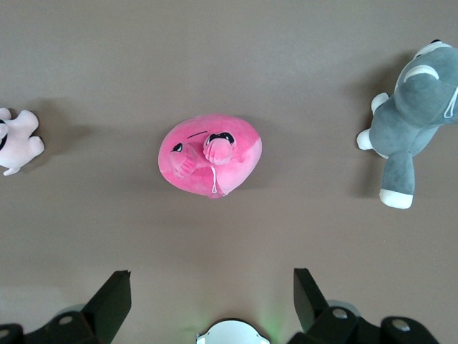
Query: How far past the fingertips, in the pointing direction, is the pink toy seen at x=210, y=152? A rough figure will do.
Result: About 24 centimeters
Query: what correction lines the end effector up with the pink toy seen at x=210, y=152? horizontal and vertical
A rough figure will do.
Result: 2 centimeters left / 6 centimeters up
